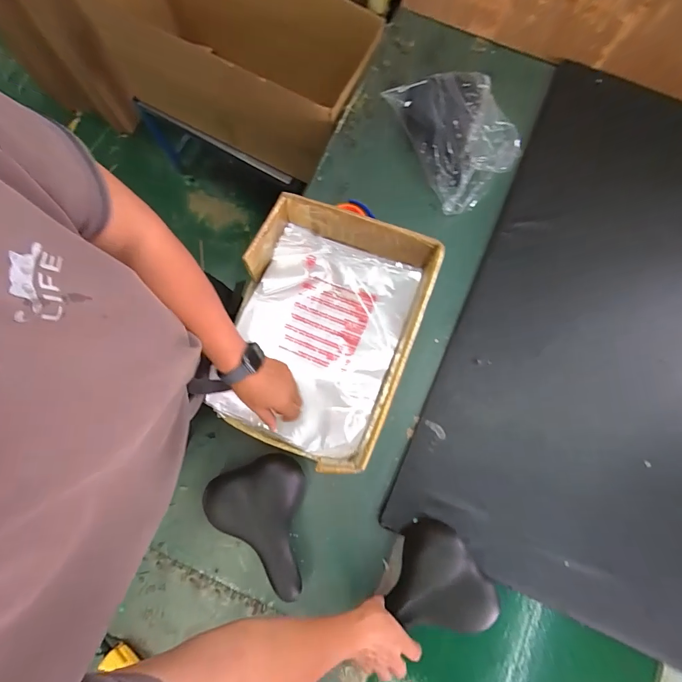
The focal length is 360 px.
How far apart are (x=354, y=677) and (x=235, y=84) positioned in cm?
143.3

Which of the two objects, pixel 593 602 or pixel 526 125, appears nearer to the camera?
pixel 593 602

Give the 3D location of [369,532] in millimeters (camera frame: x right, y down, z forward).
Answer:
(57, 381, 726)

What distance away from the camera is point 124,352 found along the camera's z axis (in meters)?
0.313

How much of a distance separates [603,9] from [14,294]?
3.933ft

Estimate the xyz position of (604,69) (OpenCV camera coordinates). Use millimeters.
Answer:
(654, -672, 903)

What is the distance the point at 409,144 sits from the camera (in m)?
0.878

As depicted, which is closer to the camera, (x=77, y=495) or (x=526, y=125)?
(x=77, y=495)

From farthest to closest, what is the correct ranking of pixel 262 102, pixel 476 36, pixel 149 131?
pixel 149 131 → pixel 262 102 → pixel 476 36

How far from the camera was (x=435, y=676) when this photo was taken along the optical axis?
39.85 inches

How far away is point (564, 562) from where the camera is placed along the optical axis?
2.187ft

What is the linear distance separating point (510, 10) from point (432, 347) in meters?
0.840

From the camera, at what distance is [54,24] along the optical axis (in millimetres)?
1143

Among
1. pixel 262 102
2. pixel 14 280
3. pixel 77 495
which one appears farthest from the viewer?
pixel 262 102

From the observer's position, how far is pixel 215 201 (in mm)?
1592

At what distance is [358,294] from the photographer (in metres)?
0.729

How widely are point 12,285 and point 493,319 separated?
2.565ft

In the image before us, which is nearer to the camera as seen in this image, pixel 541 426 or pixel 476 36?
pixel 541 426

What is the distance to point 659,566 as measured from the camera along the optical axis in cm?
62.0

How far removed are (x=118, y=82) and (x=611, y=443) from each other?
1776mm

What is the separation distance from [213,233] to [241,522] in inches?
50.06

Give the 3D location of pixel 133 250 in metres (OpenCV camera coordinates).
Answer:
(-0.219, -0.096, 0.384)

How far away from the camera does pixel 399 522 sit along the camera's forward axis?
71.3 cm
